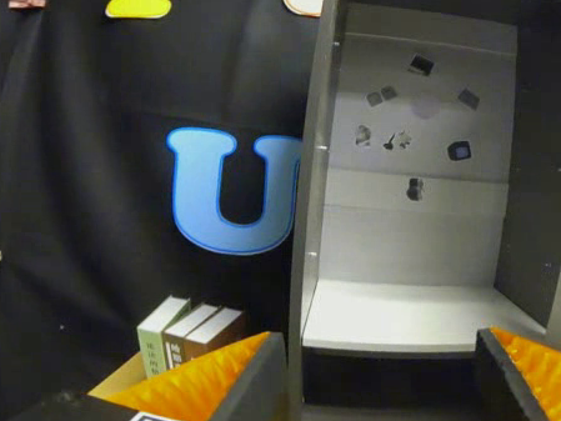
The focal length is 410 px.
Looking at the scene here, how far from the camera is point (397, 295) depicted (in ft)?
2.247

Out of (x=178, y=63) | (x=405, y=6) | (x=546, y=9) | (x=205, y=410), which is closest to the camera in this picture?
(x=205, y=410)

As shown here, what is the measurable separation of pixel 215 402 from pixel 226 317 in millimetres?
607

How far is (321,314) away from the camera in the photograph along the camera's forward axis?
588mm

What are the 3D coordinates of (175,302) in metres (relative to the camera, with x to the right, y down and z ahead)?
(-0.204, 0.201, 0.729)

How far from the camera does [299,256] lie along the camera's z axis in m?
0.475

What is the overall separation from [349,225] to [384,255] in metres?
0.095

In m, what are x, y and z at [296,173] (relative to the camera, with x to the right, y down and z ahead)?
(0.035, -0.093, 0.879)

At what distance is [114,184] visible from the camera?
0.875m

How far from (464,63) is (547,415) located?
0.778 meters

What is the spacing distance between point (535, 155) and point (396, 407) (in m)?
0.544

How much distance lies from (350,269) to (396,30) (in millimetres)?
549

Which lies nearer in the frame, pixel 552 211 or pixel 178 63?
pixel 552 211

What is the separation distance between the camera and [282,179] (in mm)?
884

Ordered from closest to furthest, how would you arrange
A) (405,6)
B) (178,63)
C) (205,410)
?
1. (205,410)
2. (405,6)
3. (178,63)

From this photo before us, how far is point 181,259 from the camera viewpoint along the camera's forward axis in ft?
2.963

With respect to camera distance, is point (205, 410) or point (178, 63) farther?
point (178, 63)

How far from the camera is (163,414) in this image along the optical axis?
0.329ft

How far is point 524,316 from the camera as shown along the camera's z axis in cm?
54.3

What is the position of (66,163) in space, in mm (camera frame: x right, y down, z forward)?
(-522, -102, 864)

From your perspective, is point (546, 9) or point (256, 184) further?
point (256, 184)

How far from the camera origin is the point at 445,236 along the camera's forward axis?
72.3 cm

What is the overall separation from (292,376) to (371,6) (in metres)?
0.760
